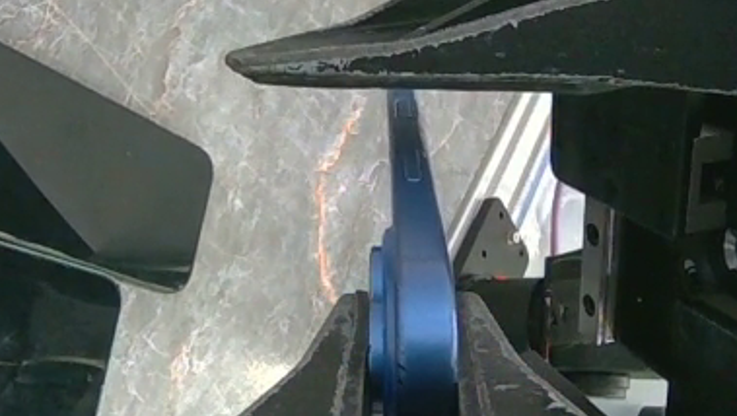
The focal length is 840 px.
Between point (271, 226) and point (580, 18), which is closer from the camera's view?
point (580, 18)

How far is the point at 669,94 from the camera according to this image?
6.60 inches

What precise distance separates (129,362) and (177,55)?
14.5 cm

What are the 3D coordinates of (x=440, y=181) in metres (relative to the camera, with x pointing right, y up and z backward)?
(0.051, 0.019, -0.584)

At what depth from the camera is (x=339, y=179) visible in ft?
1.63

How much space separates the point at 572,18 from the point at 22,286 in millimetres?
263

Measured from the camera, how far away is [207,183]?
1.347 ft

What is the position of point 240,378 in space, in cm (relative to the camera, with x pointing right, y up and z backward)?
(-6.2, -8.4, -42.4)

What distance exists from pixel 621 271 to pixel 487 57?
8.4cm

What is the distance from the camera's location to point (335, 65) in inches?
6.24

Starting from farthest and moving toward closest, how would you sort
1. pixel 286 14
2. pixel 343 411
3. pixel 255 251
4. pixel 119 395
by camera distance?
pixel 286 14 > pixel 255 251 > pixel 119 395 > pixel 343 411

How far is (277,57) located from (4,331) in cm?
21.5

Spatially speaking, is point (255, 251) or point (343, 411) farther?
point (255, 251)

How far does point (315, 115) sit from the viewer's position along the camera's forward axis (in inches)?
19.12

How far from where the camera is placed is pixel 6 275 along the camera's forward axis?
1.078ft

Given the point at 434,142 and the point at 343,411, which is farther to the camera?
the point at 434,142

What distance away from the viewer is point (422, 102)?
0.57m

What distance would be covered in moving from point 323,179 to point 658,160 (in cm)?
32.3

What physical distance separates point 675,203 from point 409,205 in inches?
2.74

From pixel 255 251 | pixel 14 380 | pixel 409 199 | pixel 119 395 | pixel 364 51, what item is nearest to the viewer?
pixel 409 199

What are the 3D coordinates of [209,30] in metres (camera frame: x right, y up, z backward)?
(-0.079, 0.089, -0.426)

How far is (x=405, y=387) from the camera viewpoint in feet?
0.33

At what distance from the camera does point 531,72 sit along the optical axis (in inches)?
5.75
